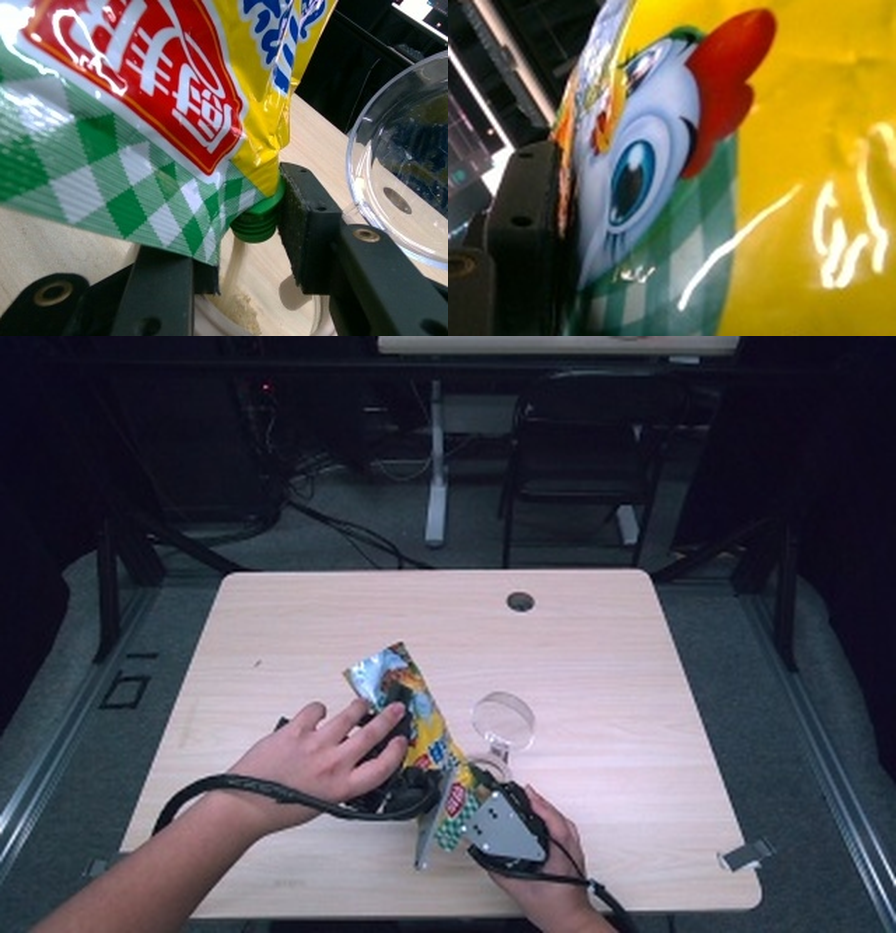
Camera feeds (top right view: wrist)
Q: how far is the bag at pixel [858, 198] from the spot at [492, 42] in real life
Answer in a sentence.
A: A straight line from the spot at [492, 42] to the bag at pixel [858, 198] would be 1599 mm long.
Q: Does the camera see the spot at [524, 227] at a greater distance than the bag at pixel [858, 198]?
A: Yes
Q: Compute the depth of the spot at [755, 176] in camera coordinates. Answer in a sentence.
A: The z-distance from the camera to the spot at [755, 176] is 65 mm.
Q: Which has the larger distance to the camera, the spot at [492, 42] or the spot at [653, 310]? Answer in a sentence.
A: Of the spot at [492, 42] and the spot at [653, 310], the more distant from the viewpoint is the spot at [492, 42].
Q: How far does the spot at [488, 88] lie from the point of view of this shot? Answer in a sentence.
A: The camera sees the spot at [488, 88] at a depth of 1711 mm.
